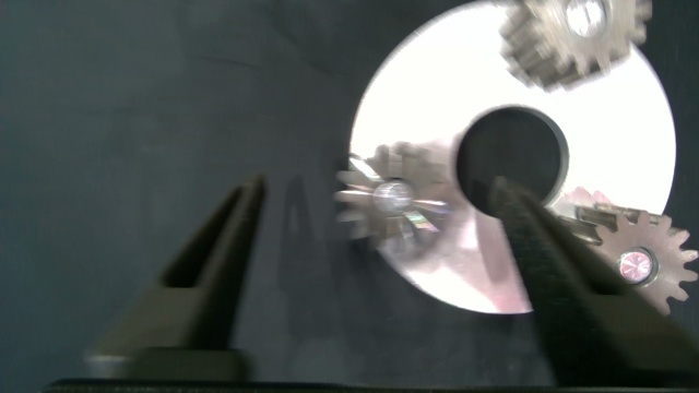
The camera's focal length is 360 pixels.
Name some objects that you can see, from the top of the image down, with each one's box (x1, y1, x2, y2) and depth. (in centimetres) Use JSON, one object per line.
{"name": "metal gear", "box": [500, 0, 652, 88], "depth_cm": 12.7}
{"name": "white disc", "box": [351, 1, 675, 313], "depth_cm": 15.6}
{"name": "metal gear", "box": [335, 144, 451, 252], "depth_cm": 15.8}
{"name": "metal gear", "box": [561, 203, 699, 314], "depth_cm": 13.2}

